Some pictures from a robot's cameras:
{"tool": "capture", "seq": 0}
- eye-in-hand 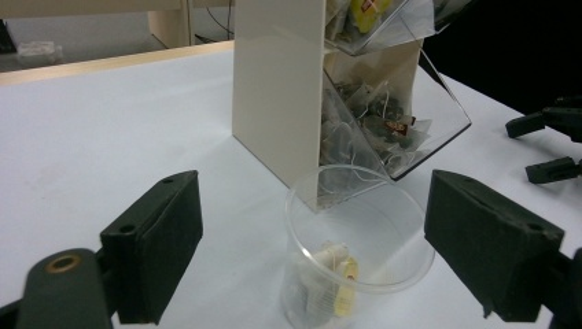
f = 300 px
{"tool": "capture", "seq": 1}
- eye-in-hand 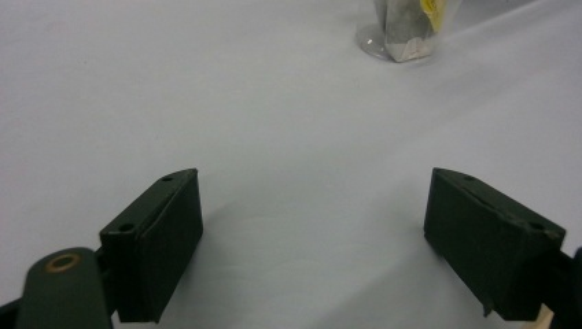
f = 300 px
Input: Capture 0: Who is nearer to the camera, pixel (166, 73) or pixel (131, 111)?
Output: pixel (131, 111)
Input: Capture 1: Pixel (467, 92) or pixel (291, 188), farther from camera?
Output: pixel (467, 92)
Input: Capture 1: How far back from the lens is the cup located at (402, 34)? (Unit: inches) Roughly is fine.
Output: around 6 inches
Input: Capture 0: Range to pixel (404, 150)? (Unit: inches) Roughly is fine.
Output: around 9 inches
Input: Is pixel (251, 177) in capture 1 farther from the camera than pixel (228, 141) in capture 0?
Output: no
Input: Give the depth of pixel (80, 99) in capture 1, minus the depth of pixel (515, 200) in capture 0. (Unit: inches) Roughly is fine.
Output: -7 inches
